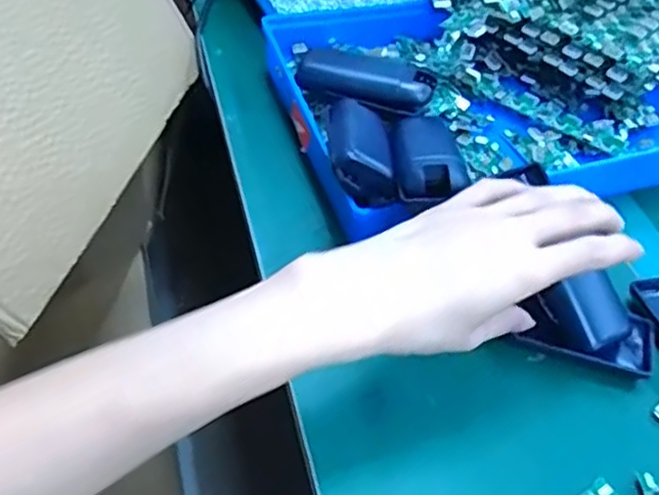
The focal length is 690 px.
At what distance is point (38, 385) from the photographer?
12.06 inches

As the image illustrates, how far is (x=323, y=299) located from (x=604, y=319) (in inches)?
7.72

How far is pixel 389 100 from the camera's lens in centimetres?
52.1

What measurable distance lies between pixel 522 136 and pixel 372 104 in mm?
125

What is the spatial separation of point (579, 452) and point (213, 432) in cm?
79.1

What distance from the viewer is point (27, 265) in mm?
449

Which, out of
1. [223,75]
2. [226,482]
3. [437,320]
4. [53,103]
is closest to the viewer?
[437,320]

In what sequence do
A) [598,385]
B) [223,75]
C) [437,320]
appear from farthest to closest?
[223,75] → [598,385] → [437,320]

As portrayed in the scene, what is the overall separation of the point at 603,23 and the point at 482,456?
0.367m

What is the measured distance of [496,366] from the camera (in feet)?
1.366

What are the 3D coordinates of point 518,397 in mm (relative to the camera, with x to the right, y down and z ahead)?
(111, 88, 405)

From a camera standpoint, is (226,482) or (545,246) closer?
(545,246)

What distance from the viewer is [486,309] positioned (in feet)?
1.074

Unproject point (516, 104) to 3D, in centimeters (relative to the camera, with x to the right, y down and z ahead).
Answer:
(15.1, -11.6, 55.9)

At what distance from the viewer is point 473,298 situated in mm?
323

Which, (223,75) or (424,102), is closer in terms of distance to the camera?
(424,102)

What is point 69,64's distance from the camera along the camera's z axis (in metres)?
0.507

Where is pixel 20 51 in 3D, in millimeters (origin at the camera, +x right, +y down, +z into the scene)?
(-210, -134, 471)

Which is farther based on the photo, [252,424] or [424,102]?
[252,424]

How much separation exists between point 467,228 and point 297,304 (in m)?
0.094

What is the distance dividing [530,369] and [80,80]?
0.379 meters

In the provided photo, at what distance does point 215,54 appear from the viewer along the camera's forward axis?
2.041 ft

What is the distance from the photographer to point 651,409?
40.2 centimetres
